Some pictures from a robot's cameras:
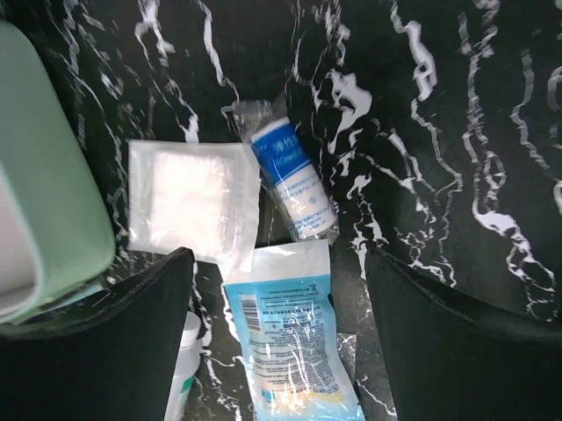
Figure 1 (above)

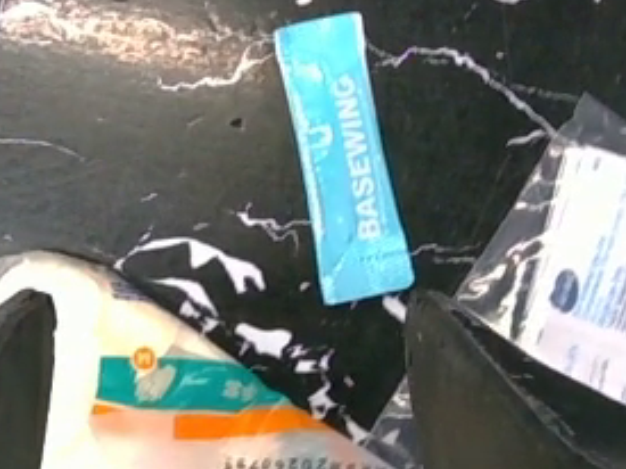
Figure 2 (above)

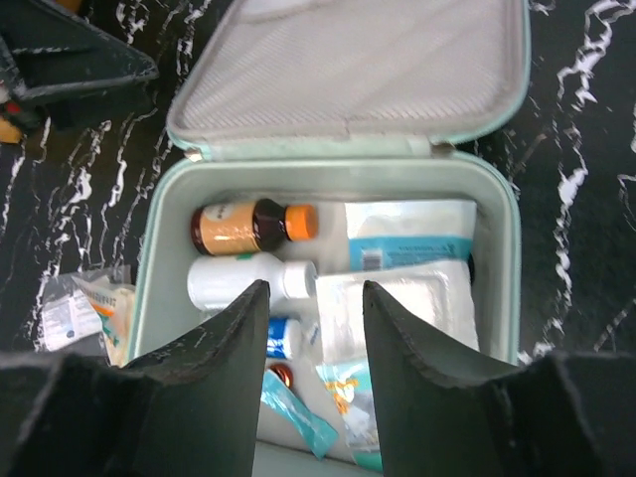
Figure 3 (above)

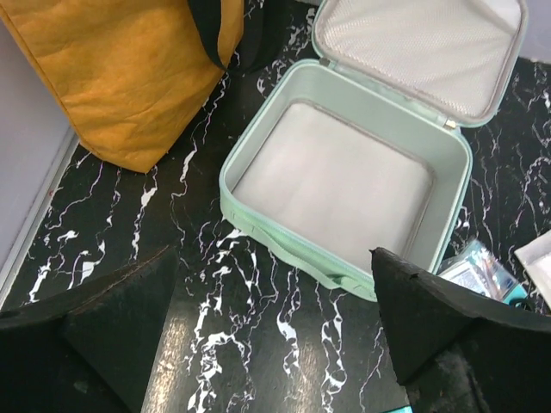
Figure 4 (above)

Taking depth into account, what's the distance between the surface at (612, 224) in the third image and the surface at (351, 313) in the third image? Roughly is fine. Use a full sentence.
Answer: The real-world distance between the surface at (612, 224) in the third image and the surface at (351, 313) in the third image is approximately 19 cm.
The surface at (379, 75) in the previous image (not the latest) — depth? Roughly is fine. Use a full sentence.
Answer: The depth of the surface at (379, 75) in the previous image (not the latest) is 26 cm.
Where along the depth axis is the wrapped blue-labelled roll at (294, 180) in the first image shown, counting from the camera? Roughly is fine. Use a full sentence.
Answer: The wrapped blue-labelled roll at (294, 180) in the first image shown appears at a camera distance of 24 cm.
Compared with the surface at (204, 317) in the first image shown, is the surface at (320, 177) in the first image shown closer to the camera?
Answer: Yes
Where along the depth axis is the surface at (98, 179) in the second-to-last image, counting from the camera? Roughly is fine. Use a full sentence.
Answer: Along the camera's viewing axis, the surface at (98, 179) in the second-to-last image is 44 cm out.
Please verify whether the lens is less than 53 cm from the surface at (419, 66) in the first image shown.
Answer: Yes
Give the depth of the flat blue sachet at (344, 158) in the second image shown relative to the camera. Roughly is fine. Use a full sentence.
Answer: The flat blue sachet at (344, 158) in the second image shown sits 24 cm from the camera.
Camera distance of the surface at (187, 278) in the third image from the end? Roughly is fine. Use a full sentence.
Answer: The surface at (187, 278) in the third image from the end lies at roughly 24 cm from the camera.
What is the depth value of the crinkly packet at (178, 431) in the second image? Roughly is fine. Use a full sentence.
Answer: Along the camera's viewing axis, the crinkly packet at (178, 431) in the second image is 22 cm out.
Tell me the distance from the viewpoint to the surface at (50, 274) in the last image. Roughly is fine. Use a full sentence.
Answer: The range from the camera to the surface at (50, 274) in the last image is 38 cm.
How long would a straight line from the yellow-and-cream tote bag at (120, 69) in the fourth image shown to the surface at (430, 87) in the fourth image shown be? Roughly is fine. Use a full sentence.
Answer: From the yellow-and-cream tote bag at (120, 69) in the fourth image shown to the surface at (430, 87) in the fourth image shown it is 35 cm.
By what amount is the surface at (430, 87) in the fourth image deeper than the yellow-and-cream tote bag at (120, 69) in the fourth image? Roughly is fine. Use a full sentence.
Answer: Along the optical axis, the surface at (430, 87) in the fourth image is offset behind the yellow-and-cream tote bag at (120, 69) in the fourth image by 10 cm.
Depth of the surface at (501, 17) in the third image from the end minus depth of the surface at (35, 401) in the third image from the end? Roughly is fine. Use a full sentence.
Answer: The surface at (501, 17) in the third image from the end sits deeper in the scene than the surface at (35, 401) in the third image from the end, by 12 cm.
